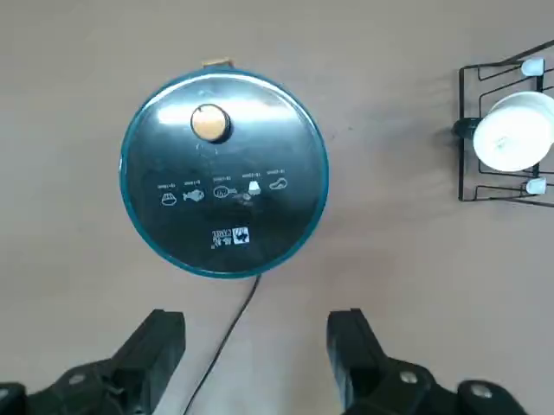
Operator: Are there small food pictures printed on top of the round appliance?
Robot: Yes, there are.
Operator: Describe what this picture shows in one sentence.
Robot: A round, dark appliance with a teal rim, a knob and food icons is seen from above on a pale surface, with a white cup on a black wire rack to the right and two black gripper fingers at the bottom.
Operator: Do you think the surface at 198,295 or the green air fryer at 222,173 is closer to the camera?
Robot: Closer: the green air fryer at 222,173
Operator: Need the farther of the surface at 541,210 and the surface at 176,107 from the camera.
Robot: I'd go with the surface at 541,210.
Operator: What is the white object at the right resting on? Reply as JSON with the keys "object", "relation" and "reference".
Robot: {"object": "white cup", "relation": "on", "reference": "black wire rack"}
